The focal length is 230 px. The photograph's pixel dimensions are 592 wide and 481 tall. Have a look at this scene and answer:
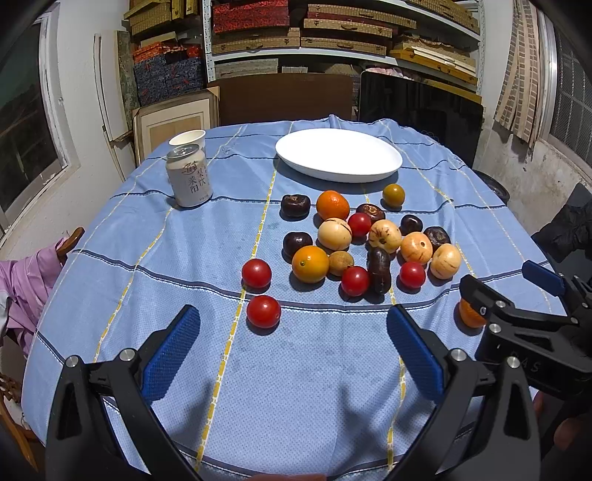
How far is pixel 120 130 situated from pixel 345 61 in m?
1.56

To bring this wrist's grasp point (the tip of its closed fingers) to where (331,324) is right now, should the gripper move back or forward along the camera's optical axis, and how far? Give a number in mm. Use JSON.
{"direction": "forward", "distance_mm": 70}

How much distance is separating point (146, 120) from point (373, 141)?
1.47 metres

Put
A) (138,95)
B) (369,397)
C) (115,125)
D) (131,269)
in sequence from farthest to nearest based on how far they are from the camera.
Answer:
1. (138,95)
2. (115,125)
3. (131,269)
4. (369,397)

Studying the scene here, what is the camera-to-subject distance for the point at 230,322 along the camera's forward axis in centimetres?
20.4

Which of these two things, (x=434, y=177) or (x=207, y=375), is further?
(x=434, y=177)

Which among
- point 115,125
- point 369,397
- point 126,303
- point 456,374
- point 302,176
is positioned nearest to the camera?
point 456,374

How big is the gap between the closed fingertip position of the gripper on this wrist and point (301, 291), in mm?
101

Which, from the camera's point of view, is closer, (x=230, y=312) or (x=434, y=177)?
(x=230, y=312)

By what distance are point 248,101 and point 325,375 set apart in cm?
144.7

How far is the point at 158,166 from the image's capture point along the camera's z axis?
445 mm

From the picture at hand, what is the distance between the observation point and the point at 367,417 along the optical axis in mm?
135

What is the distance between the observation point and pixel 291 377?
0.546 ft

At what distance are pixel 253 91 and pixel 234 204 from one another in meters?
1.19

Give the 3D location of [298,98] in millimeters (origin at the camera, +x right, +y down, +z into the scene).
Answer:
(33, -886, 1184)

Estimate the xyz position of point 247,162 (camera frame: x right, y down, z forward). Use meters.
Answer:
(-0.092, -0.167, 0.442)

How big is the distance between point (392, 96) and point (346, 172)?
3.878 feet

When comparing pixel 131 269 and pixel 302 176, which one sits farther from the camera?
pixel 302 176

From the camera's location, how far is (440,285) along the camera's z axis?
8.85 inches

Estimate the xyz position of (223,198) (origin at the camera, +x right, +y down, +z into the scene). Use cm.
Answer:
(-11.1, -7.3, 35.0)

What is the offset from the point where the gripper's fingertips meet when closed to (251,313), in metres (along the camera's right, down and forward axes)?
(-0.035, 0.025, 0.058)

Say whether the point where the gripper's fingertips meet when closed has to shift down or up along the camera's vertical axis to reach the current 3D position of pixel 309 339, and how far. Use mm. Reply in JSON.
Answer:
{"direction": "down", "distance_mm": 51}

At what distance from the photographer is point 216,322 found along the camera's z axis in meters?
0.20

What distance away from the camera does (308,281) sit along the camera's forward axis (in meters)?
0.22

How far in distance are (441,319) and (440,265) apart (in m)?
0.06

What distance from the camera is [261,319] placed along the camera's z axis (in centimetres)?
18.6

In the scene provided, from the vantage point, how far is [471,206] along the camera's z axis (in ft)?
1.11
